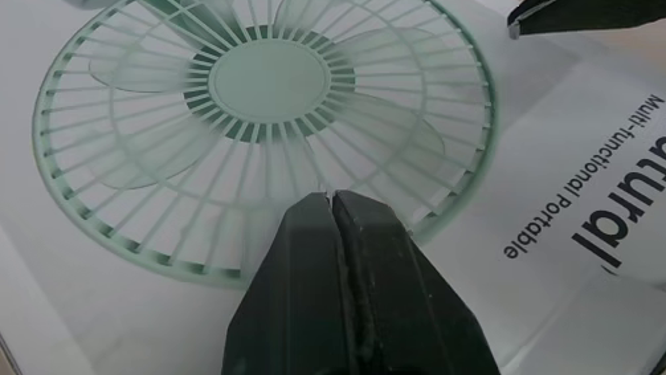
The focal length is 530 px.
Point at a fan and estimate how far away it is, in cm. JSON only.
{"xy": [244, 86], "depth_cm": 12.9}
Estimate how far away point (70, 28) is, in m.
0.14
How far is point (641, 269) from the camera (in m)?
0.10
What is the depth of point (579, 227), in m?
0.10
